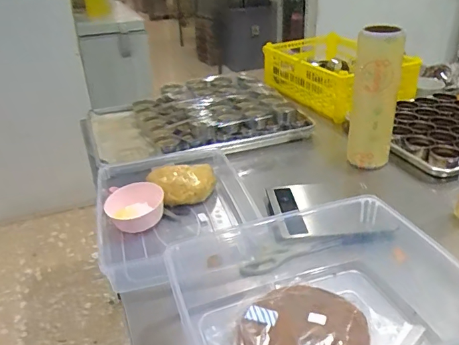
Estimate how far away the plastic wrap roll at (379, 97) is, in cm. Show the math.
Opposite edges: (383, 24), (367, 169)
Real span ≈ 32.5 cm
Span in pixels = √((383 − 367)² + (169 − 24)²) = 146 px
Focal length ≈ 440 px
Distance from the camera = focal length × real span ÷ span in pixels = 440 × 32.5 ÷ 146 = 97.9 cm
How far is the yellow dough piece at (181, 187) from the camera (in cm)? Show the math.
Opposite edges: (146, 180), (216, 177)
Real span ≈ 15.0 cm
Span in pixels = √((216 − 146)² + (180 − 177)²) = 70 px
Distance from the camera = focal length × real span ÷ span in pixels = 440 × 15.0 ÷ 70 = 94.3 cm
